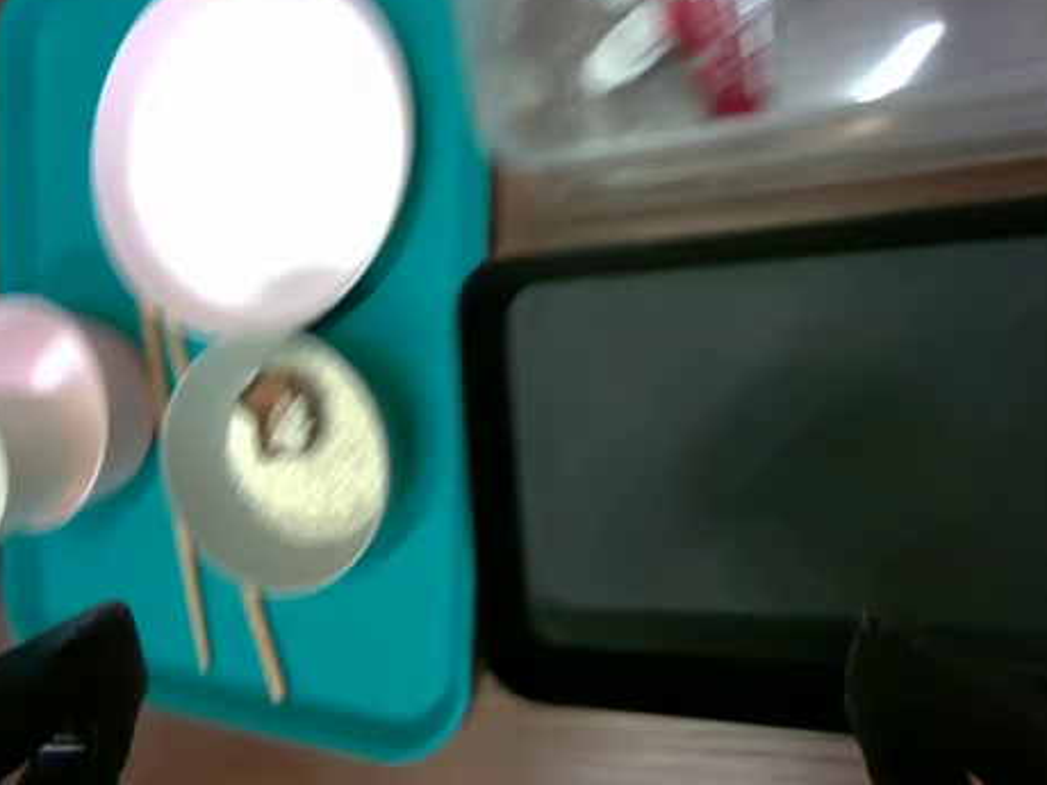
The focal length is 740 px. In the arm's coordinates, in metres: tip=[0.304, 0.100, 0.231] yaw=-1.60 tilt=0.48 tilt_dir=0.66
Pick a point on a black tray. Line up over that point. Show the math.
Black tray: at (652, 649)
Where the gripper would land: (668, 422)
Error right in the image ≈ -0.005 m
Error up in the image ≈ -0.101 m
Image right, in the arm's axes = (cos(yaw), sin(yaw)) = (cos(-1.60), sin(-1.60)) = (-0.029, -1.000)
Image up, in the arm's axes = (-sin(yaw), cos(yaw)) = (1.000, -0.029)
Move = error right * image right + error up * image up = -0.005 * (-0.029, -1.000) + (-0.101) * (1.000, -0.029) = (-0.101, 0.008) m
Target = tip + move = (0.304, 0.100) + (-0.101, 0.008) = (0.203, 0.108) m
Distance to move = sqrt((-0.101)^2 + 0.008^2) = 0.101 m
Lined up already (within 0.02 m)? 0.101 >= 0.02, so no
